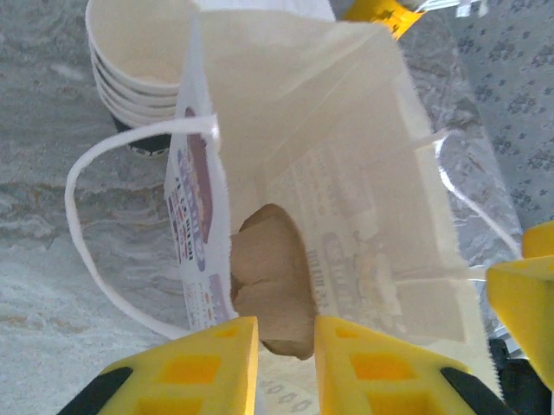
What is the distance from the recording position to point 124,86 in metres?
0.241

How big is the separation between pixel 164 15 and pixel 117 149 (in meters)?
0.171

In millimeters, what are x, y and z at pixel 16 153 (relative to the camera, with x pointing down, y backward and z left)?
(-56, -345, 272)

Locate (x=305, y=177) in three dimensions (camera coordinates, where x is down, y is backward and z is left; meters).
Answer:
(-0.028, -0.311, -0.023)

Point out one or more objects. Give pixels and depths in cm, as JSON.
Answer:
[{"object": "white bag", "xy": [346, 130], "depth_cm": 24.3}]

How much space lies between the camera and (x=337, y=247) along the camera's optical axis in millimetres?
279

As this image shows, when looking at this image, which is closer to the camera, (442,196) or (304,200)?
(442,196)

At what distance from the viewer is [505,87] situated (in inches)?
26.49

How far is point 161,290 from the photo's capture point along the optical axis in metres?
0.367

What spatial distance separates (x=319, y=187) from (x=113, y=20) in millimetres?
201

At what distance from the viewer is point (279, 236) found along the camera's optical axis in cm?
21.7

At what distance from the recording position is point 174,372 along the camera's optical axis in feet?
0.222

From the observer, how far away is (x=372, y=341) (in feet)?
0.241

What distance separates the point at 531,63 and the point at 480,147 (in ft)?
0.608

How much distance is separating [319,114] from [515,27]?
0.620 metres

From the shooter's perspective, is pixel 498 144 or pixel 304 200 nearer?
pixel 304 200

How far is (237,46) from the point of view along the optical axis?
0.178 metres

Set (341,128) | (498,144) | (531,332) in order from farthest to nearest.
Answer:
(498,144)
(341,128)
(531,332)
